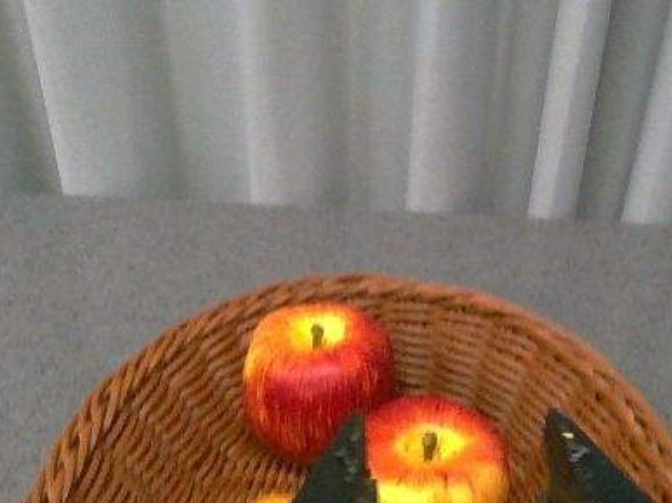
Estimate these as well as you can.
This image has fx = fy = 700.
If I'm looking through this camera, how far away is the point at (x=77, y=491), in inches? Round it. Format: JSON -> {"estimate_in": 10}
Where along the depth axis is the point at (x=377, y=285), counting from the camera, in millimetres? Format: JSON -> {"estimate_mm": 364}
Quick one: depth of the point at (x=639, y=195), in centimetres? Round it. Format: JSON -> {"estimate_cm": 58}
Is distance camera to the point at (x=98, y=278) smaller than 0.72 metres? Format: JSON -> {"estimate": true}
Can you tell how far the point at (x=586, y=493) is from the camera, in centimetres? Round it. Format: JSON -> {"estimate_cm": 8}
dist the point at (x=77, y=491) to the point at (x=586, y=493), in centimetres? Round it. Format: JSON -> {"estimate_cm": 23}
